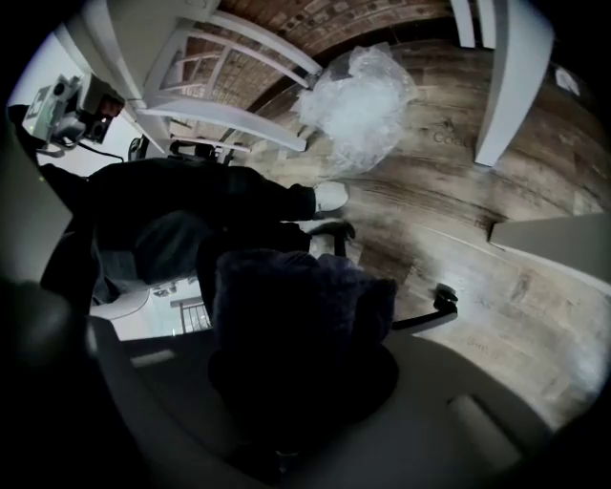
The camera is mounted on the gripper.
- closer one? the white shoe at (330, 196) / the point at (422, 176)
= point at (422, 176)
- What distance separates the point at (315, 201) from the camera, in millimetres?
= 581
- Depth estimate for the point at (326, 248), please. Answer in millimetres.
= 560
- Estimate how far from the lens the point at (356, 260) is. Answer in millimetres.
= 524
- The point at (429, 198) and the point at (395, 185): which of them is farther from the lens?
= point at (395, 185)
- I want to know how far the point at (432, 265) is from the camera. Answer in millimetres.
= 344
- If you measured straight from the point at (326, 248) to the white shoe at (330, 196) with a ruler, what would you get, in millimetres?
= 205
